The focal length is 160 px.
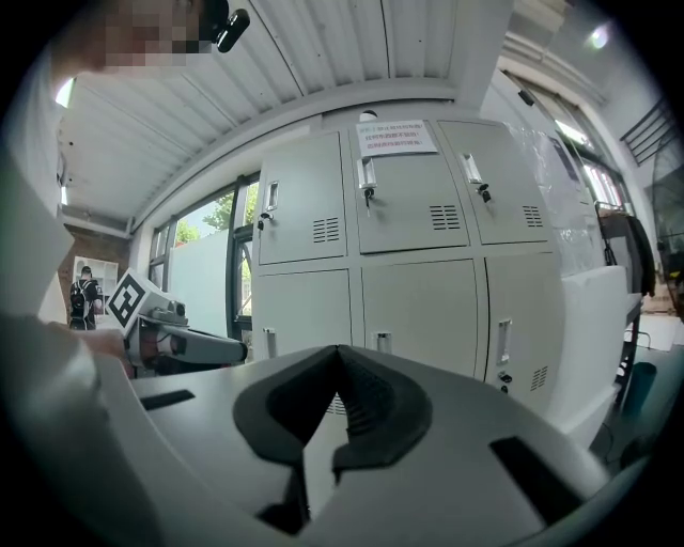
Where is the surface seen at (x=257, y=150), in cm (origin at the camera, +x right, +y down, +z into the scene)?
(-77.2, -110.8, 118.9)

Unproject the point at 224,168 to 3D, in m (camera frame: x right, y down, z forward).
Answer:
(-1.209, -1.063, 1.305)

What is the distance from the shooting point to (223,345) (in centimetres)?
14.9

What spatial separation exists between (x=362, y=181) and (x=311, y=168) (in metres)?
0.173

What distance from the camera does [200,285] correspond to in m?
1.464

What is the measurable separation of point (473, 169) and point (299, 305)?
594 millimetres

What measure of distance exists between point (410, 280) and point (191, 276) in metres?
2.275

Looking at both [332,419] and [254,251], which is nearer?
[332,419]

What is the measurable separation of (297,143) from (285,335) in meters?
0.611

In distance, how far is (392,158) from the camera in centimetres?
37.2

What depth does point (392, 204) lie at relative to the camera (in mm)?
360

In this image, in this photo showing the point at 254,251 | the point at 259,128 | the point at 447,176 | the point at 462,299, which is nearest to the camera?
the point at 462,299

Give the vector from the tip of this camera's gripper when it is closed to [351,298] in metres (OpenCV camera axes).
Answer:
(0.031, 0.014, 0.261)

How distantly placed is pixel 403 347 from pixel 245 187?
77.65 inches

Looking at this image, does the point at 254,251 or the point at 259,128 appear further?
the point at 259,128

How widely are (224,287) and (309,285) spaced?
1.410 metres

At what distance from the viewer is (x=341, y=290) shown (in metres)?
0.375

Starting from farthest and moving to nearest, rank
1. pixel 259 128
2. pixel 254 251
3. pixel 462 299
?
pixel 259 128
pixel 254 251
pixel 462 299

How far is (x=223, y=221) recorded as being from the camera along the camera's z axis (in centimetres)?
151.1

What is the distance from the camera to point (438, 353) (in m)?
0.305

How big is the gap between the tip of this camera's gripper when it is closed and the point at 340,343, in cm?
28.2

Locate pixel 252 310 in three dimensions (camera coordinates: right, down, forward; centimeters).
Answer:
(-25.5, 11.8, 42.8)

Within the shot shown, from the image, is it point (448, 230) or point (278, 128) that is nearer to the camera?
point (448, 230)

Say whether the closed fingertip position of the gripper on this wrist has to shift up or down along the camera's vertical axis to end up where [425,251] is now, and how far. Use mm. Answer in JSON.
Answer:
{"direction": "up", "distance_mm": 94}

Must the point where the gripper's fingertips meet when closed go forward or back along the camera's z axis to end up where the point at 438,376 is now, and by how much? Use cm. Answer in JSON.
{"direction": "back", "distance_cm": 4.6}

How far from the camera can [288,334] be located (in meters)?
0.394

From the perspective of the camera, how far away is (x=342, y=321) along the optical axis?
14.41 inches
